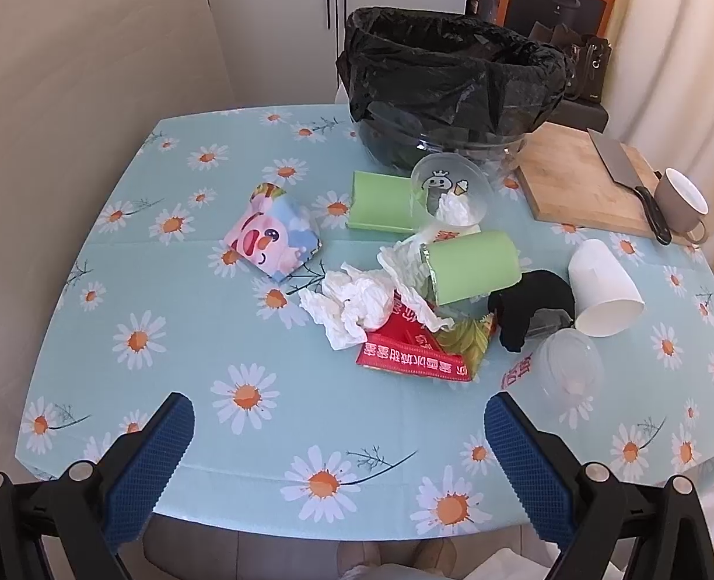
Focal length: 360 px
distance from camera to the point at (157, 486)? I need it in meters. Tell me briefly. Answer: Maybe 0.075 metres.
How do the point at (471, 361) and the point at (258, 88) compare, which is closer to the camera? Tell me briefly. Answer: The point at (471, 361), I think.
What's the distance from my viewpoint to the point at (254, 541)? I need it in meters. Tell me briefly. Answer: Roughly 0.765 metres.
So which is further, the point at (196, 60) or the point at (627, 331)? Tell me briefly. Answer: The point at (196, 60) is deeper.
How far apart are the point at (196, 60) and the point at (157, 486) in real space, point to point? I need it in meters. Tell me briefly. Answer: I get 0.964 metres.
What's the depth of the point at (283, 516) in this frame? I need it in meters. Tell me briefly. Answer: It's about 0.235 metres away.
